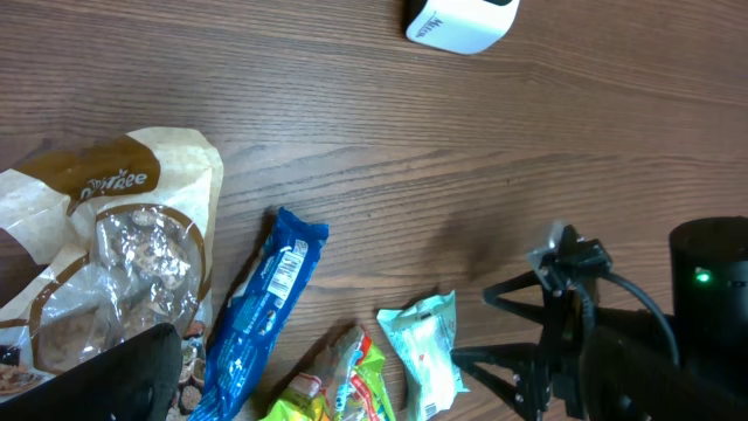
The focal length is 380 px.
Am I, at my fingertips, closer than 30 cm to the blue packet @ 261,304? yes
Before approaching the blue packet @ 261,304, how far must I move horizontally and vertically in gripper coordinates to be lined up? left by 8.8 cm, then down by 12.1 cm
